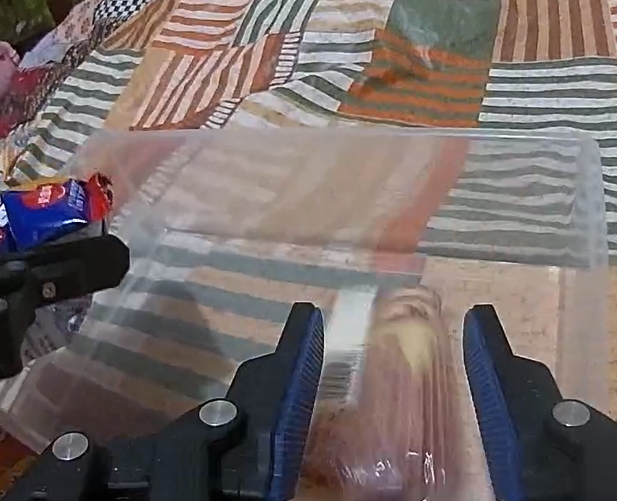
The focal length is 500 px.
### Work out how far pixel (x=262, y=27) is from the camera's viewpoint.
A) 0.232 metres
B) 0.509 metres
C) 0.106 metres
B)

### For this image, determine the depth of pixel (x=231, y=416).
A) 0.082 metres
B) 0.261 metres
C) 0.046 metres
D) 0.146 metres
A)

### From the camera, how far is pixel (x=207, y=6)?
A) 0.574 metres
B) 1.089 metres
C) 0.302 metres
A)

